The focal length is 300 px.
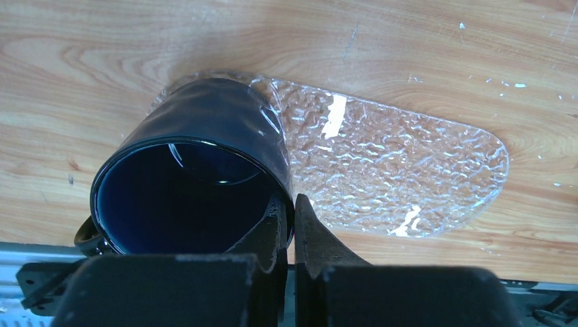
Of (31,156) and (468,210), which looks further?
(468,210)

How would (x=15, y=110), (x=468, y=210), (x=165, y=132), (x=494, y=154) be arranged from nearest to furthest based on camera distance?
(x=165, y=132)
(x=15, y=110)
(x=494, y=154)
(x=468, y=210)

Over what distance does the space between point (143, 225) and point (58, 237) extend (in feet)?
0.524

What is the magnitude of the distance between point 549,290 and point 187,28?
50.8 cm

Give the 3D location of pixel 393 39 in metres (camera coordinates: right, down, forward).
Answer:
(0.062, -0.080, 0.184)

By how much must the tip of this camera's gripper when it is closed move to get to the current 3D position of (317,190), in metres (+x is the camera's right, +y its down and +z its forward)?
(0.021, 0.003, 0.094)

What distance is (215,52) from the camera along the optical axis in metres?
0.177

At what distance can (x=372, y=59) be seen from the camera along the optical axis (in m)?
0.189

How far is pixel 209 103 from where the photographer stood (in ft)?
0.466

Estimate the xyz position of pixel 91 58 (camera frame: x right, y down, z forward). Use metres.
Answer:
(-0.120, -0.064, 0.172)

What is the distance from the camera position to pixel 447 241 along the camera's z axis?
0.300 m

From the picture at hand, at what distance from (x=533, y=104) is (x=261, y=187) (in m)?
0.213

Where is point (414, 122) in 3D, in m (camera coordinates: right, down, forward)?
(0.089, -0.032, 0.218)

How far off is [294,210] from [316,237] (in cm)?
3.4

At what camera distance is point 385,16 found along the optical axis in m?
0.176

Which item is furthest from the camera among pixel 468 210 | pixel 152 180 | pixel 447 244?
pixel 447 244

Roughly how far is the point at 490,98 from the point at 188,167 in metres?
0.220

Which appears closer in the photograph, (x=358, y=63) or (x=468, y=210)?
(x=358, y=63)

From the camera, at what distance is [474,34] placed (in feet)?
0.612

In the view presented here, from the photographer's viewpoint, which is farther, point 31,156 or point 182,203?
point 31,156

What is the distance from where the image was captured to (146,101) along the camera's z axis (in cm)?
18.9

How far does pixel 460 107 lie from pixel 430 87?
0.032m

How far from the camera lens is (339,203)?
25.4cm

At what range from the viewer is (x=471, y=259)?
321mm

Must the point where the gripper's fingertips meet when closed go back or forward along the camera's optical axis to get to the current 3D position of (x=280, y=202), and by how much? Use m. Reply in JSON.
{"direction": "back", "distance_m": 0.024}

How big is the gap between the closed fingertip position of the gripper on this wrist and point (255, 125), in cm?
4.2

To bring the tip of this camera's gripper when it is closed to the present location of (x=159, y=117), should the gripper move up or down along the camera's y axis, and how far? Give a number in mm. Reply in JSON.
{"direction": "up", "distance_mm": 39}
